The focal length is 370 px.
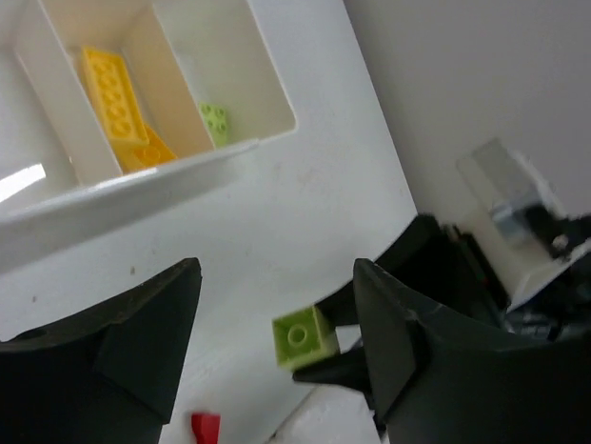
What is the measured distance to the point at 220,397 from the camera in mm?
334

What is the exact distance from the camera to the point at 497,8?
59.9 cm

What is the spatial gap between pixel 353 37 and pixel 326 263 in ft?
1.503

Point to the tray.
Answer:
(181, 178)

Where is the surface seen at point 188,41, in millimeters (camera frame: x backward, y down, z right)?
(-374, -181, -107)

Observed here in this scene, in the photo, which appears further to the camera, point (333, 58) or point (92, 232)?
point (333, 58)

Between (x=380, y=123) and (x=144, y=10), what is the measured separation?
489 mm

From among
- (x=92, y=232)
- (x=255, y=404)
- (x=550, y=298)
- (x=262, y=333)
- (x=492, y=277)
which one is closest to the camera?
(x=492, y=277)

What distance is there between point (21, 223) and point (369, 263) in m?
0.247

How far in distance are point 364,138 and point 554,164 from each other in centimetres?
31.5

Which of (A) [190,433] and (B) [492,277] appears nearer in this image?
(B) [492,277]

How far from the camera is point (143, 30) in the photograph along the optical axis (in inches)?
12.05

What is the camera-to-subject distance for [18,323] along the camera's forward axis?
241 millimetres

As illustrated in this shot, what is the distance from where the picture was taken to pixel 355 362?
223mm

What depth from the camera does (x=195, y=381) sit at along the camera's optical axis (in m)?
0.321

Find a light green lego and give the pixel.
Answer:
[215,124]

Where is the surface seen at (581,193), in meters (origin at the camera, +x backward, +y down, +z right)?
(-0.600, -0.046, 0.468)

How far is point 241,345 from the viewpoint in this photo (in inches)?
14.34

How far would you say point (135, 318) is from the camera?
0.295 ft
